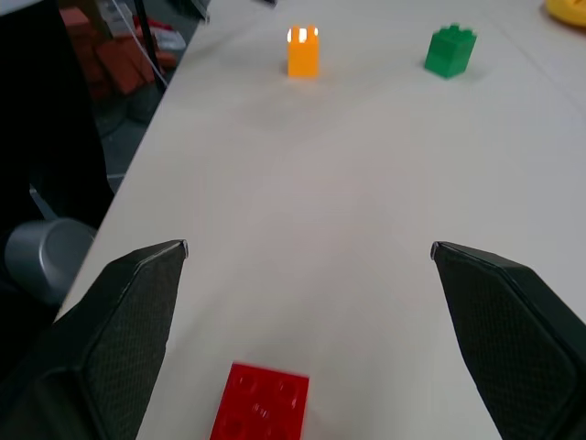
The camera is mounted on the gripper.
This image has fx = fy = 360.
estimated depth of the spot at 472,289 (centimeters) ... 8
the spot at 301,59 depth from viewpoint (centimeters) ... 36
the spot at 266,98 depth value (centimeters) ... 36
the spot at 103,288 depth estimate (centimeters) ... 7
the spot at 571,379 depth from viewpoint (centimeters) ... 6
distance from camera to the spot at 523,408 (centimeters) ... 6
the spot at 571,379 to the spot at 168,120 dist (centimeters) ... 34
